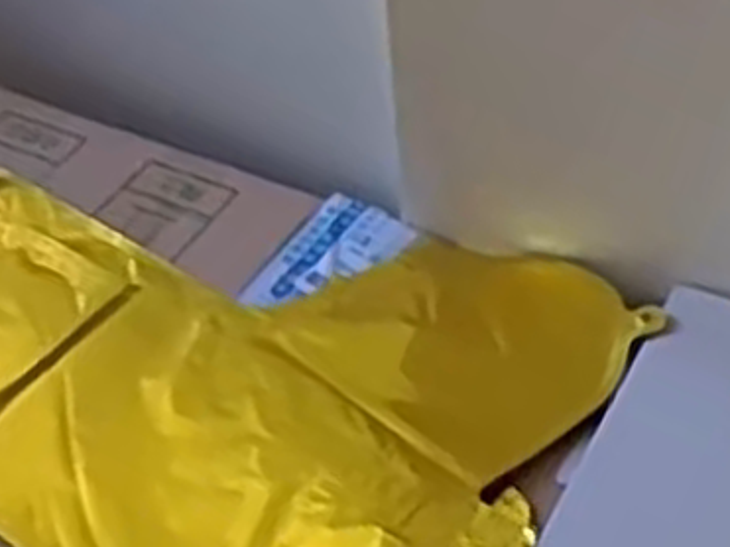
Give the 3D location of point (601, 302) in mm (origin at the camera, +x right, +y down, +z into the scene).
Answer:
(104, 12, 635)

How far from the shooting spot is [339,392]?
61.8 centimetres

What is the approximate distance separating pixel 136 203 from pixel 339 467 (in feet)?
0.661

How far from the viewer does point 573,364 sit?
612 mm

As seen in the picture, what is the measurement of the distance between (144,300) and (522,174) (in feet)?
0.601

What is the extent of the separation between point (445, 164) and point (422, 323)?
74 mm

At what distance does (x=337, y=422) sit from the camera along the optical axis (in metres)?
0.607

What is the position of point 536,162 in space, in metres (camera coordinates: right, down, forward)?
(0.080, -0.052, 0.665)

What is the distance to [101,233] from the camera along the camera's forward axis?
0.703 m

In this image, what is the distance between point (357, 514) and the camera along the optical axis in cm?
56.8

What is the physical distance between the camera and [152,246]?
0.694 meters

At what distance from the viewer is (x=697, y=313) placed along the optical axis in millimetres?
625

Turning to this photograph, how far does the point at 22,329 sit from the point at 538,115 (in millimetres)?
254

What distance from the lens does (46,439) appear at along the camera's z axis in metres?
0.611

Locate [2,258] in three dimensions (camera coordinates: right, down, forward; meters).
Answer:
(-0.171, -0.008, 0.688)

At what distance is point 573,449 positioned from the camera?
0.580m
